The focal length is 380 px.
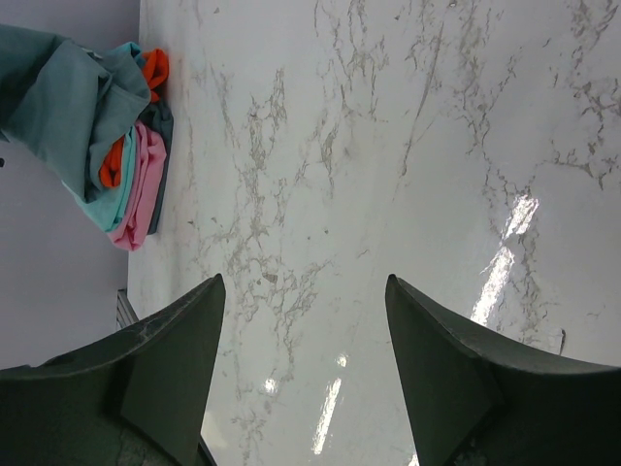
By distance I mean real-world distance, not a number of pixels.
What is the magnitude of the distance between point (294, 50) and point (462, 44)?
0.500ft

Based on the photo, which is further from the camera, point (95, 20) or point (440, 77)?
point (95, 20)

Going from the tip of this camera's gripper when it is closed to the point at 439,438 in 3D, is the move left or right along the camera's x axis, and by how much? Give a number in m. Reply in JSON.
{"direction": "right", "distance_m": 0.034}

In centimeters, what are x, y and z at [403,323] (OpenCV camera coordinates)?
(3.1, 3.0, 12.6)

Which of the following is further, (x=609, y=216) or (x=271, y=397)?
(x=271, y=397)

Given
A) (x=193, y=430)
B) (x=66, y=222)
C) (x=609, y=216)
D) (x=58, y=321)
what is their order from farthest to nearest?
(x=58, y=321), (x=66, y=222), (x=609, y=216), (x=193, y=430)

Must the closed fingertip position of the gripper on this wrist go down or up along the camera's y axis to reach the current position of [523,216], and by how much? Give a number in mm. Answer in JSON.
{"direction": "up", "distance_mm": 29}

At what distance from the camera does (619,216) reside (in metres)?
0.15

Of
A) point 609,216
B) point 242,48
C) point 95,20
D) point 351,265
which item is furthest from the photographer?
point 95,20

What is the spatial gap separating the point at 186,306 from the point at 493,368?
0.265ft

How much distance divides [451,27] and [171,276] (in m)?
0.50

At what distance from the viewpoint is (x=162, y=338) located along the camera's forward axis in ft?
0.29

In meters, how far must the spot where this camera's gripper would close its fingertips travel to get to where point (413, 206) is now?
0.11

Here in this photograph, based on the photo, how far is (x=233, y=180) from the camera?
0.40 metres

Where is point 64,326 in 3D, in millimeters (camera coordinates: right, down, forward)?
(-525, 199, 807)

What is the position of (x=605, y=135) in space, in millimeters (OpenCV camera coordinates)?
(124, -41, 157)

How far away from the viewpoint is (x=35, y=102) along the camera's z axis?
49.7 centimetres

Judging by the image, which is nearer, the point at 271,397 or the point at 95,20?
the point at 271,397

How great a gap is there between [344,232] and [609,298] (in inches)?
6.29

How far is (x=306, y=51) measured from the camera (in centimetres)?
30.0

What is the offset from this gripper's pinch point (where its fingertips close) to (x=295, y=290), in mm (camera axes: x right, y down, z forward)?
(-10, 29, 182)

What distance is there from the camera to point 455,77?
20.6 centimetres

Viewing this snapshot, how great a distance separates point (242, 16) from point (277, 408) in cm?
38.4

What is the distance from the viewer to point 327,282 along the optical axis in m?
0.30

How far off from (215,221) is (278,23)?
8.69 inches

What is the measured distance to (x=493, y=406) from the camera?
0.210ft

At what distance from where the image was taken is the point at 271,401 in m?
0.37
